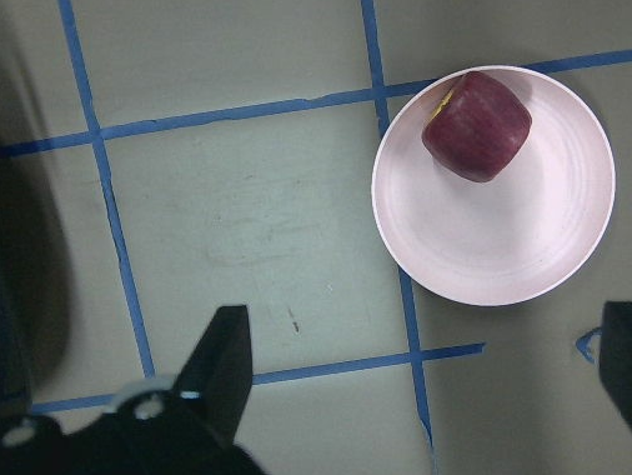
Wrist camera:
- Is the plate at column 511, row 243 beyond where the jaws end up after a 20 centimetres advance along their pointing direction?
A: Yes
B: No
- A
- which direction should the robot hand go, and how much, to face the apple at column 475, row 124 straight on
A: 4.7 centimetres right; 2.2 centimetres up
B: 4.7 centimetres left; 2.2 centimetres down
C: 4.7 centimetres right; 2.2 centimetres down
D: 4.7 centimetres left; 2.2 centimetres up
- A
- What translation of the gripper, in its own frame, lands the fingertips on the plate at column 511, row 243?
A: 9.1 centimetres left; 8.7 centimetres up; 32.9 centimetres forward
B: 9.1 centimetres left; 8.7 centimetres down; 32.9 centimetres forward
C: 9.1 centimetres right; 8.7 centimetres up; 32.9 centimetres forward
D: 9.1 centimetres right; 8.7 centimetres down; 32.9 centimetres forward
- D
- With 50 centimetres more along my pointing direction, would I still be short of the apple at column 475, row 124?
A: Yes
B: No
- B
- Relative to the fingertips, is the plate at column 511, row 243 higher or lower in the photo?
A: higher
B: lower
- A
